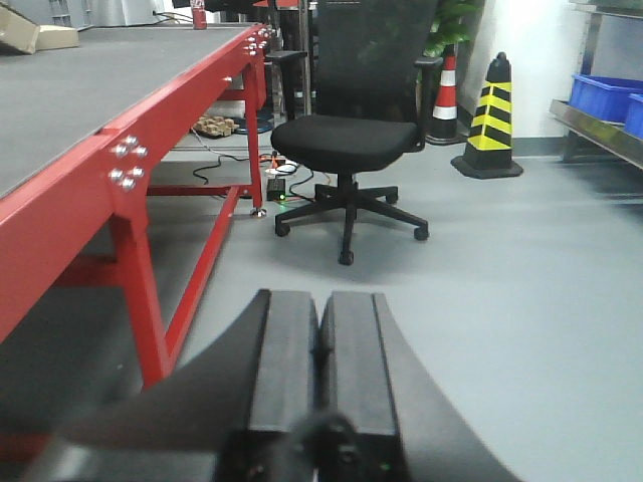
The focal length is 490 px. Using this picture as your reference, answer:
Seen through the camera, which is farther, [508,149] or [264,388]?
[508,149]

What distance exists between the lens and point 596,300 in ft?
5.324

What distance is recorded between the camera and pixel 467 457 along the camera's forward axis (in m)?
0.070

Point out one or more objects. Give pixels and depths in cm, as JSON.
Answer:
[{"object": "red table", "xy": [152, 132], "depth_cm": 83.8}]

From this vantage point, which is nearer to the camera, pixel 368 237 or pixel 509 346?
pixel 509 346

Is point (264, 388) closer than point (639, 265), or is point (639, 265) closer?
point (264, 388)

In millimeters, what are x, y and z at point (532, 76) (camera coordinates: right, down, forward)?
(1245, -795, 2793)

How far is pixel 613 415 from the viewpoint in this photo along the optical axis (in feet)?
4.105

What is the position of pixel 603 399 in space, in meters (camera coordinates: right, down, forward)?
(0.759, 0.468, 1.294)

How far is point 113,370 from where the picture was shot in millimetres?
1357

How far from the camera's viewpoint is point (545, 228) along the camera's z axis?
208.5cm

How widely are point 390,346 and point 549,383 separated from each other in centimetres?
145.1

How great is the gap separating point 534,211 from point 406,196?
569mm

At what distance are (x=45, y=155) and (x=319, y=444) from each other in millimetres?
636

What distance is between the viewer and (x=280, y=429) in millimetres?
77

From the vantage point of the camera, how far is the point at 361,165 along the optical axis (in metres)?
1.678

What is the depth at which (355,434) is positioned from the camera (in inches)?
3.01
